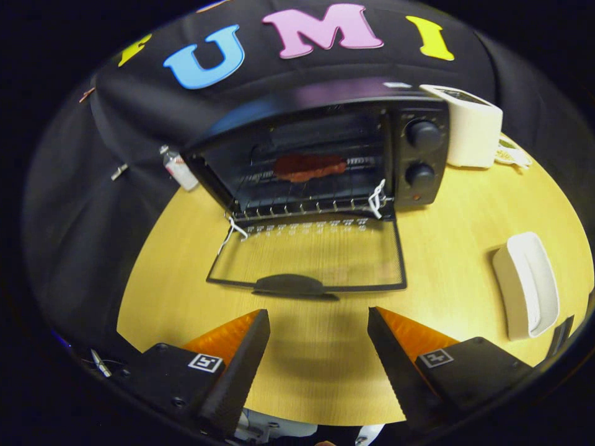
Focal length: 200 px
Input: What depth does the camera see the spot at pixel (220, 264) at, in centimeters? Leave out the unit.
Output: 33.4
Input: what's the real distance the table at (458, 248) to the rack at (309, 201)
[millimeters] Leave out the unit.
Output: 229
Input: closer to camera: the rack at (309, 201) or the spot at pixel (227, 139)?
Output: spot at pixel (227, 139)
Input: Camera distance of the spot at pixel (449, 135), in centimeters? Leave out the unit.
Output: 15.7
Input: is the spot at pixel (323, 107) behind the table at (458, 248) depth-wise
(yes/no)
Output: no
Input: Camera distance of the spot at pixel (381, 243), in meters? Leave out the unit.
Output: 0.262
